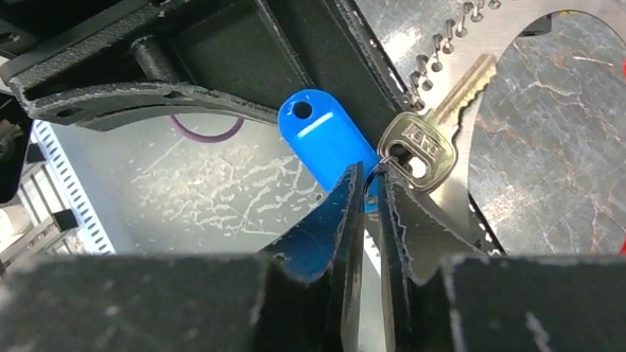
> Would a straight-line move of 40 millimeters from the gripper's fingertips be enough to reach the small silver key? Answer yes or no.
Yes
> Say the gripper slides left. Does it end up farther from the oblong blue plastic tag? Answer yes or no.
No
